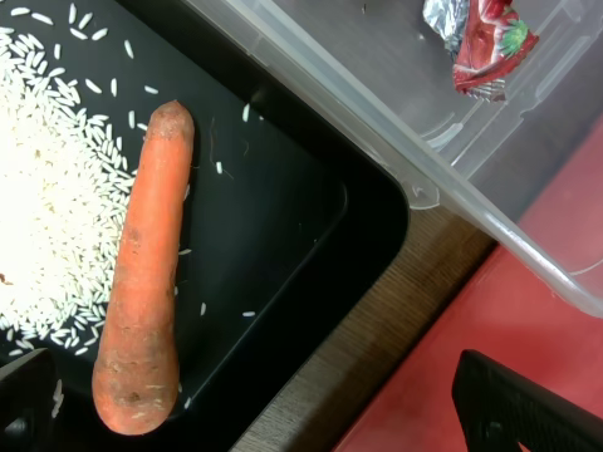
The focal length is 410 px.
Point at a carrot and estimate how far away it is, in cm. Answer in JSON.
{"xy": [135, 382], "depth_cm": 17.0}
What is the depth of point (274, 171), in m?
0.186
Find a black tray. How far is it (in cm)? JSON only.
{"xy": [297, 220], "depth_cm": 19.7}
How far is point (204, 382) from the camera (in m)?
0.221
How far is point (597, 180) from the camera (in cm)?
21.8
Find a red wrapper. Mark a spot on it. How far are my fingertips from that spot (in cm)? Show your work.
Where the fingertips would meet: pixel (256, 371), depth ≈ 9.5 cm
Red wrapper: pixel (500, 39), depth ≈ 15.7 cm
Ahead = object depth - fingertip depth = 15.7 - 9.5 = 6.2 cm
Right of the fingertips ≈ 9.4 cm
Down from the fingertips ≈ -10.7 cm
Distance = √(ahead² + right² + down²) = √(6.2² + 9.4² + (-10.7)²) = 15.5 cm
